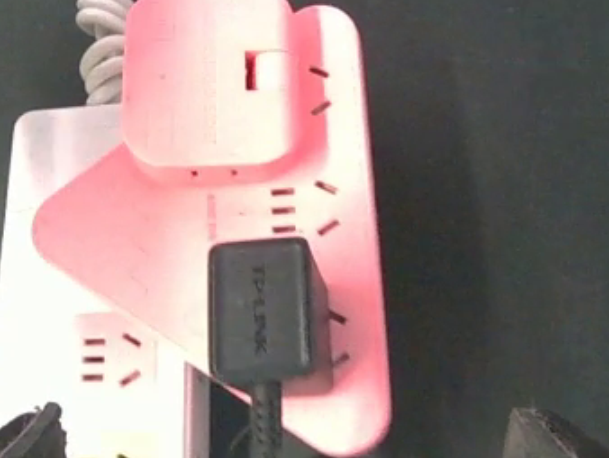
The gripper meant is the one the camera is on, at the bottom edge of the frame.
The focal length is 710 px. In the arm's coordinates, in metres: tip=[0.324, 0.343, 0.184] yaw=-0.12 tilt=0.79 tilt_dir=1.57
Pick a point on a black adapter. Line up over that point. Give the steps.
Black adapter: at (267, 287)
Going straight down, the gripper lands at: (336, 447)
Error right in the picture ≈ -0.012 m
Error up in the picture ≈ 0.037 m
Picture right, in the arm's axes = (cos(yaw), sin(yaw)) = (cos(-0.12), sin(-0.12)) = (0.993, -0.120)
Picture up, in the arm's axes = (-sin(yaw), cos(yaw)) = (0.120, 0.993)
Move = error right × picture right + error up × picture up = -0.012 × (0.993, -0.120) + 0.037 × (0.120, 0.993) = (-0.007, 0.038) m
Goal = tip + move = (0.324, 0.343) + (-0.007, 0.038) = (0.317, 0.381) m
Distance to move = √((-0.007)² + 0.038²) = 0.039 m
Lined up before moving (within 0.02 m)? 0.039 ≥ 0.02, so no
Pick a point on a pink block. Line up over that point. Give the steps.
Pink block: at (244, 92)
Going straight down, the gripper lands at: (336, 447)
Error right in the picture ≈ -0.025 m
Error up in the picture ≈ 0.107 m
Picture right, in the arm's axes = (cos(yaw), sin(yaw)) = (cos(-0.12), sin(-0.12)) = (0.993, -0.120)
Picture up, in the arm's axes = (-sin(yaw), cos(yaw)) = (0.120, 0.993)
Move = error right × picture right + error up × picture up = -0.025 × (0.993, -0.120) + 0.107 × (0.120, 0.993) = (-0.012, 0.109) m
Goal = tip + move = (0.324, 0.343) + (-0.012, 0.109) = (0.312, 0.452) m
Distance to move = √((-0.012)² + 0.109²) = 0.110 m
Lined up before moving (within 0.02 m)? 0.110 ≥ 0.02, so no
